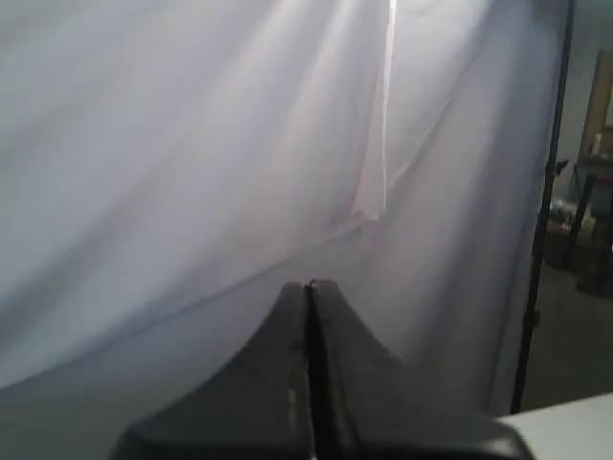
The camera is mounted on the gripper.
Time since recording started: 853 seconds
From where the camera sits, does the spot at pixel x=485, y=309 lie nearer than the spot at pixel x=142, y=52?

nope

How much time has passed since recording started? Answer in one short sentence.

853 seconds have passed since recording started.

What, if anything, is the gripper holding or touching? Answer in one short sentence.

The gripper doesn't appear to be holding or touching anything.

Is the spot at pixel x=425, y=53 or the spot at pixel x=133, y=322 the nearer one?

spot at pixel x=133, y=322

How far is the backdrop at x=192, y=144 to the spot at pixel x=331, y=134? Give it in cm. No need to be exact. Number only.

28

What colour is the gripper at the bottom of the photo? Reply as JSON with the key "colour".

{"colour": "black"}

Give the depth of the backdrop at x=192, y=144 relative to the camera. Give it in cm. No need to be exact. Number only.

82

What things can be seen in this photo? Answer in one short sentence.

A hanging cloth sheet, a dark upright pole, a pale flat surface, the dark gripper and some blurry dark furniture in the background are in view.

